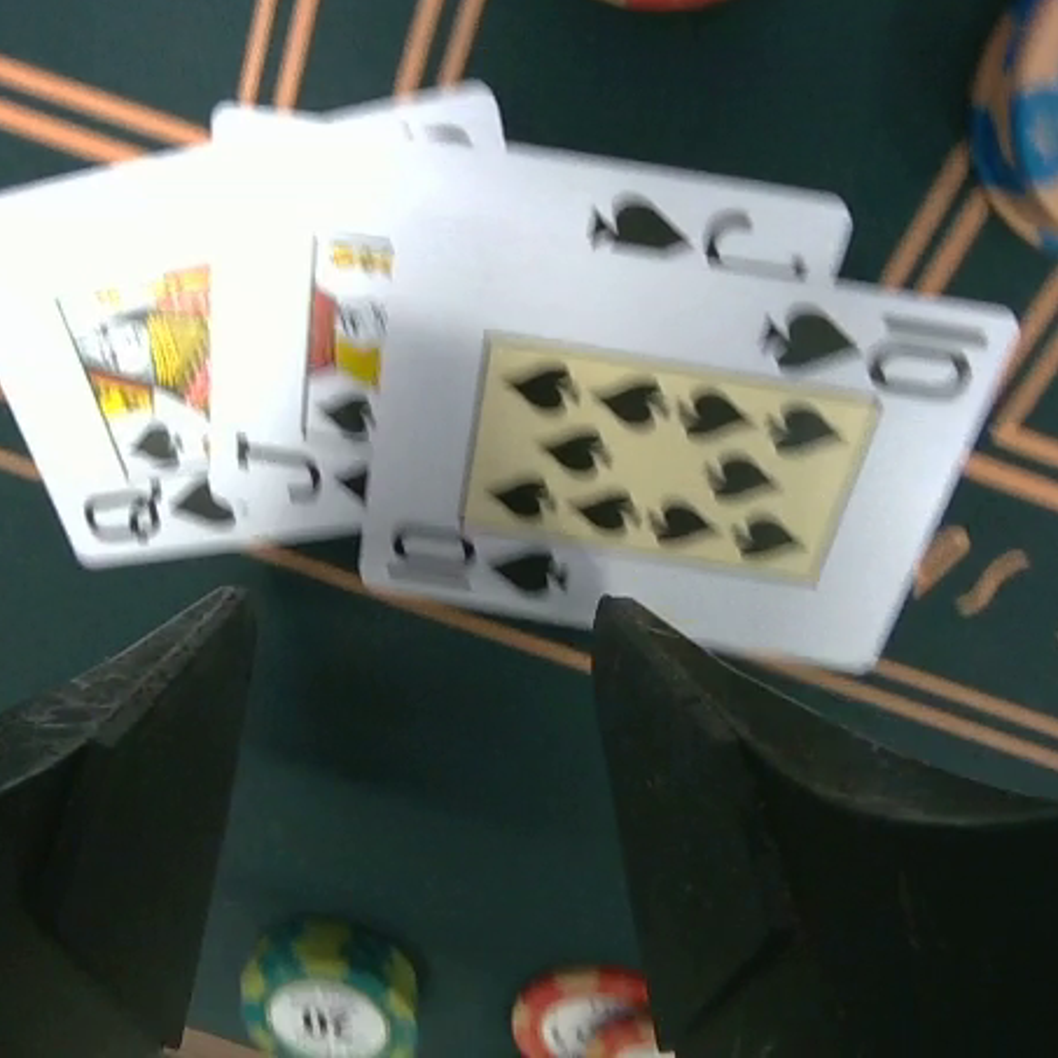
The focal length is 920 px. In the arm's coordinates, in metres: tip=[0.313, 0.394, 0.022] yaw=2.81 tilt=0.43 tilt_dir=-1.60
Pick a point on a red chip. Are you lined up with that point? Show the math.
Red chip: at (564, 1010)
Going straight down, the gripper lands at: (431, 580)
Error right in the image ≈ 0.030 m
Error up in the image ≈ -0.109 m
Image right, in the arm's axes = (cos(yaw), sin(yaw)) = (cos(2.81), sin(2.81)) = (-0.946, 0.326)
Image up, in the arm's axes = (-sin(yaw), cos(yaw)) = (-0.326, -0.946)
Move = error right × image right + error up × image up = 0.030 × (-0.946, 0.326) + (-0.109) × (-0.326, -0.946) = (0.007, 0.113) m
Goal = tip + move = (0.313, 0.394) + (0.007, 0.113) = (0.320, 0.507) m
Distance to move = √(0.007² + 0.113²) = 0.113 m
Lined up (within 0.02 m)? 0.113 ≥ 0.02, so no
